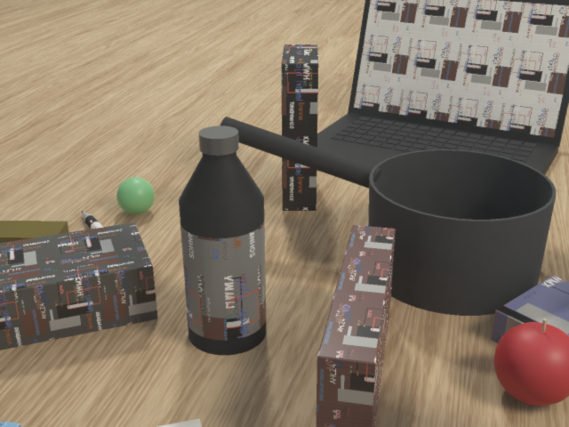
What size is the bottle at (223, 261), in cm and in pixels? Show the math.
Physical span ≈ 18.6 cm
Edge pixels: (218, 125), (227, 354)
Span in pixels = √((227 - 218)² + (354 - 125)²) = 229 px
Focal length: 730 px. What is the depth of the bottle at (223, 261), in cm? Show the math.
Distance = focal length × physical span / span in pixels = 730 × 18.6 / 229 = 59.3 cm
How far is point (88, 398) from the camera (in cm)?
55.0
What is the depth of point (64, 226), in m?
0.736
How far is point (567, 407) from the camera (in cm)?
53.8
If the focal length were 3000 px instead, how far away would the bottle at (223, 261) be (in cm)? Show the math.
Distance = focal length × physical span / span in pixels = 3000 × 18.6 / 229 = 243.7 cm
